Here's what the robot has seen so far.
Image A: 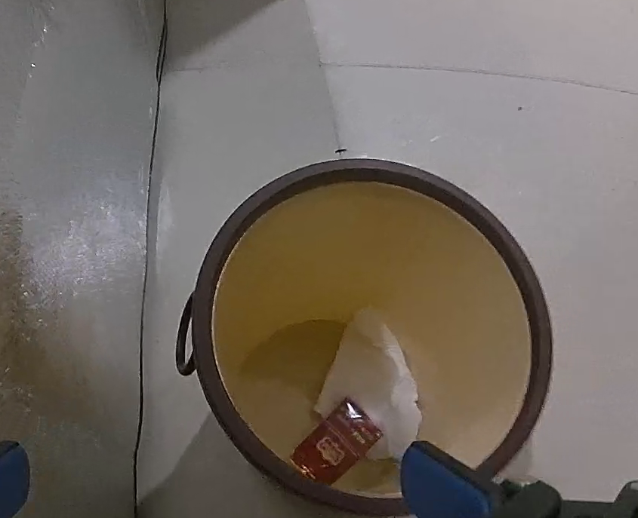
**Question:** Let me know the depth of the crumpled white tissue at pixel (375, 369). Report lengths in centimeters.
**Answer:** 57.4 cm or so.

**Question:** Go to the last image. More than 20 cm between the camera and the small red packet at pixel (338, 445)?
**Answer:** Yep.

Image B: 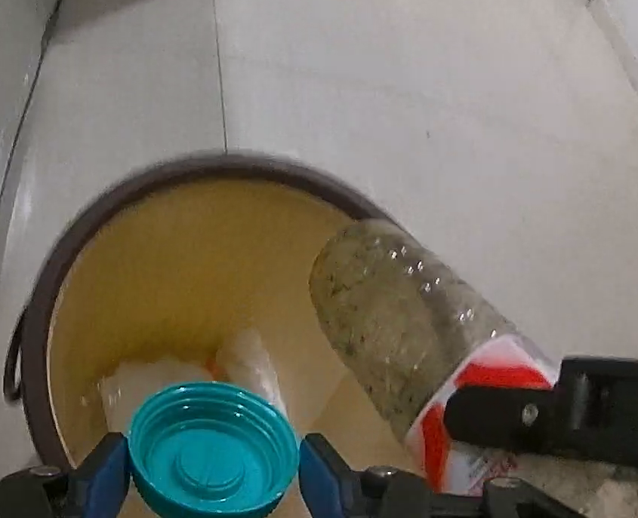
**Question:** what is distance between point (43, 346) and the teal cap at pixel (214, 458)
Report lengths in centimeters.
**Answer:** Estimated: 12.8 cm.

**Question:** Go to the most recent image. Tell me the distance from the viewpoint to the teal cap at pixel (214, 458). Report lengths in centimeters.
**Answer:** Roughly 14.4 cm from the viewpoint.

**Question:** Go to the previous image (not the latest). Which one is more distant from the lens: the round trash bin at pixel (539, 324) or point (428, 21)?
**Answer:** I'd go with point (428, 21).

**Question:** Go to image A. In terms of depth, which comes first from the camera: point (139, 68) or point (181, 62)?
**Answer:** Point (139, 68) is closest.

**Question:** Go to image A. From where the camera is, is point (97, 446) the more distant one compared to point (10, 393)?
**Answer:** Yep.

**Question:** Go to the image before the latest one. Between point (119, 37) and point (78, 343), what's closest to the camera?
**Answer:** Point (78, 343) is closest.

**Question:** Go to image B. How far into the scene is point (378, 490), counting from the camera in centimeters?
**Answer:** About 10.3 cm.

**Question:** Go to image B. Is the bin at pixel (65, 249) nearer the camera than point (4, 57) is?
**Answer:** Yep.

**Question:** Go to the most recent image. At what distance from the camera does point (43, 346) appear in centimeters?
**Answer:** It's about 22.9 cm away.

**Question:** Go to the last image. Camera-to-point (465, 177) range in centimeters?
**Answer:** Estimated at 81.6 cm.

